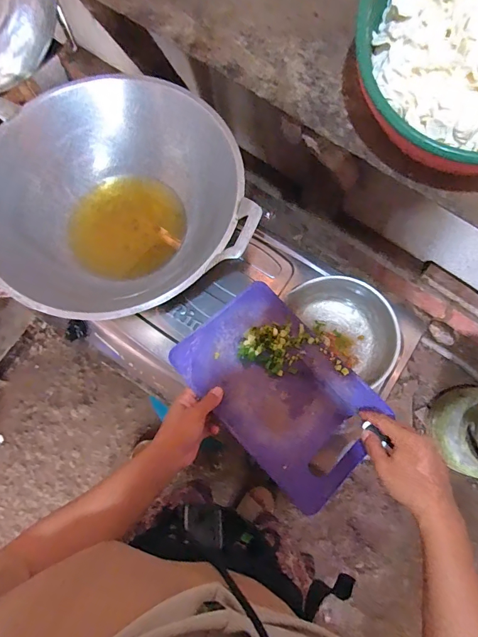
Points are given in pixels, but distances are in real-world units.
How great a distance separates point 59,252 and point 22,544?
0.479 metres

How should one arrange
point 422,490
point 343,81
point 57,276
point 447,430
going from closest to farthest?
point 422,490, point 343,81, point 57,276, point 447,430

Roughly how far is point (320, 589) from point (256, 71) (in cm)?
71.8

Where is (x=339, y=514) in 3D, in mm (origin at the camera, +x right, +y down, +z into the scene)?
(316, 615, 1137)

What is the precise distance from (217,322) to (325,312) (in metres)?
0.210

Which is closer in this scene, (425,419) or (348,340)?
(348,340)

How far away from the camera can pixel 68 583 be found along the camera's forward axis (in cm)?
23.3

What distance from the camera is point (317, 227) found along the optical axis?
4.353ft

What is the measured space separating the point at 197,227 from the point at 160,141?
0.528 feet

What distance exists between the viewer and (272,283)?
71.1 centimetres

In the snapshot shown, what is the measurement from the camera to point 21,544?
0.333 metres

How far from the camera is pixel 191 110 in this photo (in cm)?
59.6

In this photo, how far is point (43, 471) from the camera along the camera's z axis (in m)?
1.235

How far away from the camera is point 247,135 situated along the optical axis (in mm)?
1294

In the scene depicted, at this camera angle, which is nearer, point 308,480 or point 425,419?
point 308,480

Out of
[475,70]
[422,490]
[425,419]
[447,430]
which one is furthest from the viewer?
[425,419]

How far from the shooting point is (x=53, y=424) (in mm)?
1271

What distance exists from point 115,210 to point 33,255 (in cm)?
17.1

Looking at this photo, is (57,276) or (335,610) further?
(335,610)

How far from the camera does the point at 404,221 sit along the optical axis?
118.5 cm

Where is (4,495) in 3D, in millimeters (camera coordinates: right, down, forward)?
(-761, 579, 1229)

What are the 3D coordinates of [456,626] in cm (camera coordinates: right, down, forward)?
(18.6, 26.4, 30.4)

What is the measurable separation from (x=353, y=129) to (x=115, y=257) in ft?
1.493
